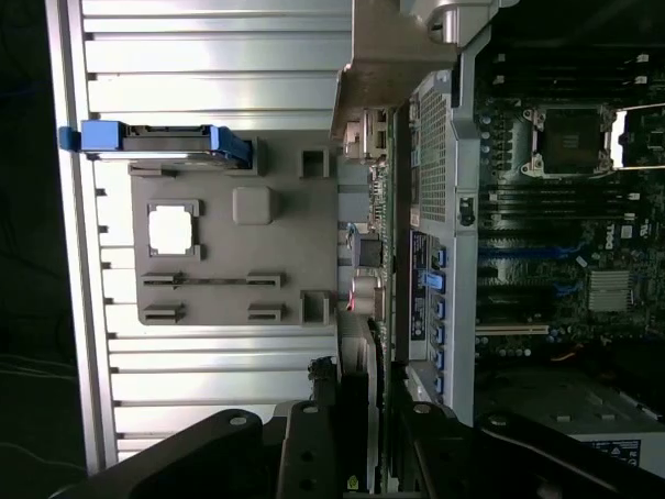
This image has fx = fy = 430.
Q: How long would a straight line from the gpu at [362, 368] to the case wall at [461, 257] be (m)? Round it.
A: 0.20 m.
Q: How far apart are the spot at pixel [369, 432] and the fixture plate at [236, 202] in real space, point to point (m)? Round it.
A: 0.23 m.
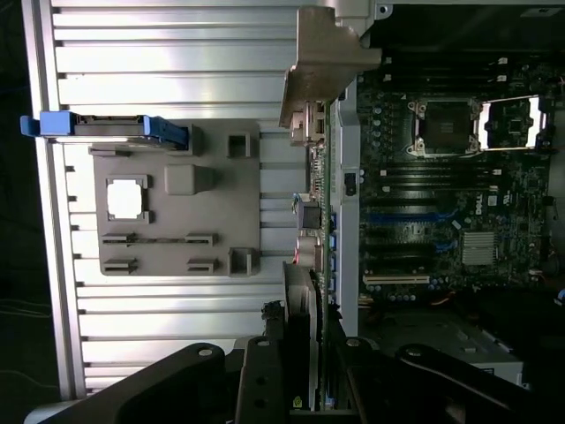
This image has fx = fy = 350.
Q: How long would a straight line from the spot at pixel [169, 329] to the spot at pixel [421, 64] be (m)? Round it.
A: 0.49 m.
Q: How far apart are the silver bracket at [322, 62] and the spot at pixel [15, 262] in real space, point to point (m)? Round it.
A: 1.62 m.
